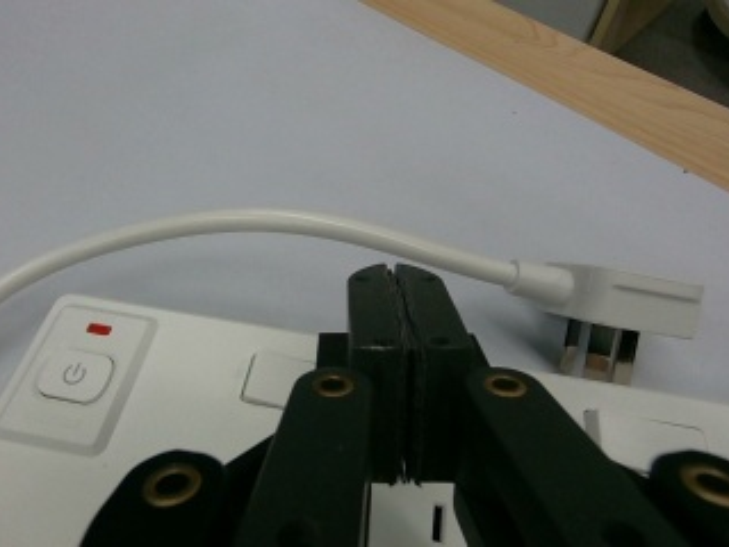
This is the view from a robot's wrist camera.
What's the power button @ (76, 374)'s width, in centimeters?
1.3 cm
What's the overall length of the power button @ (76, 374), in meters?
0.019 m
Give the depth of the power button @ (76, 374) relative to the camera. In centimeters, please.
12.9 cm
